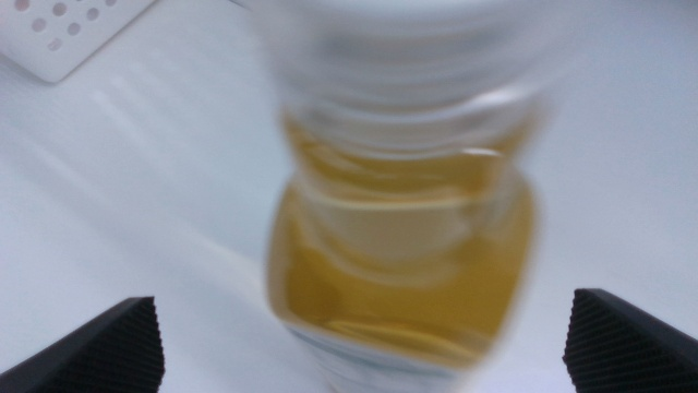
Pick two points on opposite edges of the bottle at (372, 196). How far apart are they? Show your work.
Actual size ≈ 12.9 cm
Edges: (283, 196), (532, 196)
Size in pixels = 532 − 283 = 249 px
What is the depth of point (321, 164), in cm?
27.3
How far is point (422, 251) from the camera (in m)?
0.245
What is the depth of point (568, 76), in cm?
29.1
